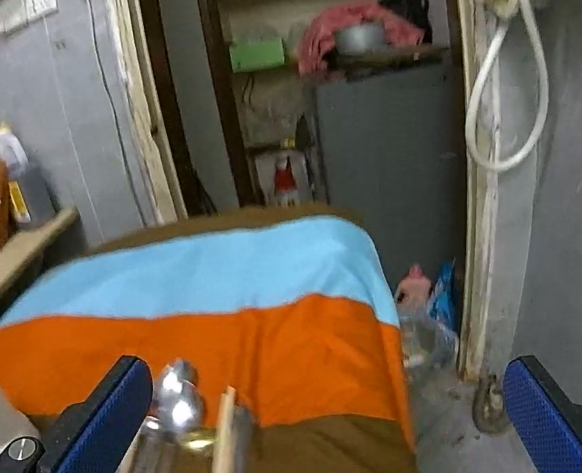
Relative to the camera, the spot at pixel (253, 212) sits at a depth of 621 mm.
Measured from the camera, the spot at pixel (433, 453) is 952 mm away.
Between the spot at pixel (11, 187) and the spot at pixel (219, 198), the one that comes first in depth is the spot at pixel (11, 187).
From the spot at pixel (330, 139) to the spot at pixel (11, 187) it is 862 mm.
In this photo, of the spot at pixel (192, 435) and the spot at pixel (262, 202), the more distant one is the spot at pixel (262, 202).
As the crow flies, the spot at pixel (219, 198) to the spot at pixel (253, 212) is 1694 mm.
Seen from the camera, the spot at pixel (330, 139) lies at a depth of 1181 mm.
